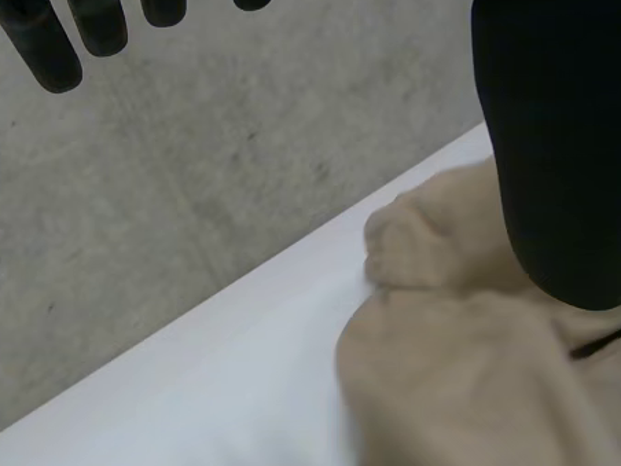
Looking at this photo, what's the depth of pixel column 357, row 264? About 61.6 centimeters.
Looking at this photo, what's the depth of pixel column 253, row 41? About 75.4 centimeters.
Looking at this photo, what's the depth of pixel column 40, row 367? About 64.8 centimeters.
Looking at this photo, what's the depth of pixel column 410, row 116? About 89.0 centimeters.
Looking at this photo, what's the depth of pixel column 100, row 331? About 68.0 centimeters.
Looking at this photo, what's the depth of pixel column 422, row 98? About 89.9 centimeters.
